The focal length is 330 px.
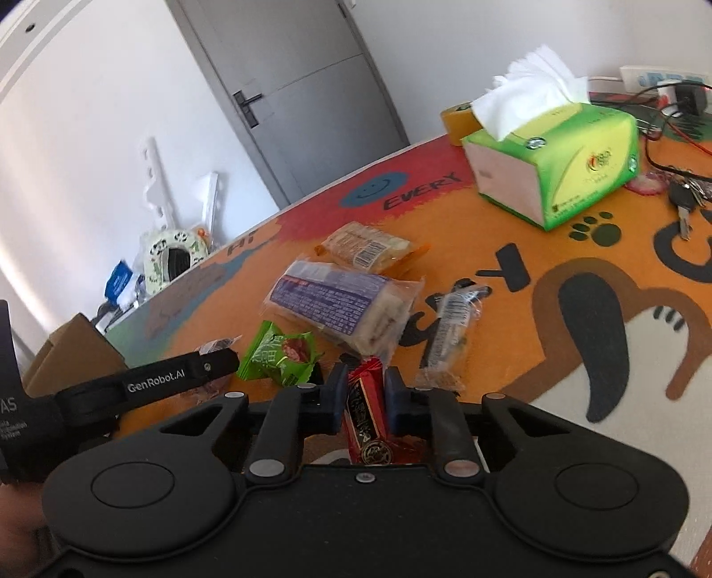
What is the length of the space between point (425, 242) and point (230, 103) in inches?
68.75

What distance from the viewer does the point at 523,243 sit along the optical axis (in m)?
0.213

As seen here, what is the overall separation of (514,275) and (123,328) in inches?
23.38

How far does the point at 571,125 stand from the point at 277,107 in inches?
69.38

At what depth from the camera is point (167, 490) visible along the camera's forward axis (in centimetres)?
4.4

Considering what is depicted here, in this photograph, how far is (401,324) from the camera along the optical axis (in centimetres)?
18.0

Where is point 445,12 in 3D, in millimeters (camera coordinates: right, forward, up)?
(255, 758, 897)

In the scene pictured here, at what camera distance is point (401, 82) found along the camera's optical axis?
141.6 centimetres

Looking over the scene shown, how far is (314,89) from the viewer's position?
1569mm

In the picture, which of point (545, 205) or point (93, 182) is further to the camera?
point (93, 182)

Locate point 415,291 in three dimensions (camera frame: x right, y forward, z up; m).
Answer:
(0.029, 0.190, 0.001)

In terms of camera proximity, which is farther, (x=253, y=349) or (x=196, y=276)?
(x=196, y=276)

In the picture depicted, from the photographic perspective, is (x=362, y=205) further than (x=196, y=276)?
No

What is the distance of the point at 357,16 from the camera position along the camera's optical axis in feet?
4.317

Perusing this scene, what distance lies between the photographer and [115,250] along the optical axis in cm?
165.3

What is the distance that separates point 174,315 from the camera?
0.393 meters

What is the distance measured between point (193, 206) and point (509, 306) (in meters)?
1.918

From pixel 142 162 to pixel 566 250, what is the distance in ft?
6.652

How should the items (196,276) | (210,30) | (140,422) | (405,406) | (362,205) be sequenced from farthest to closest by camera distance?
(210,30) > (196,276) > (362,205) > (140,422) > (405,406)

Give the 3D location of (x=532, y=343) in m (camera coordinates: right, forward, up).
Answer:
(0.084, 0.153, -0.025)

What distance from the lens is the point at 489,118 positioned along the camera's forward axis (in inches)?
8.49

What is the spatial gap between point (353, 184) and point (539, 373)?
39.6 cm

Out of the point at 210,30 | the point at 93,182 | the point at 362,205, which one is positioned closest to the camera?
the point at 362,205
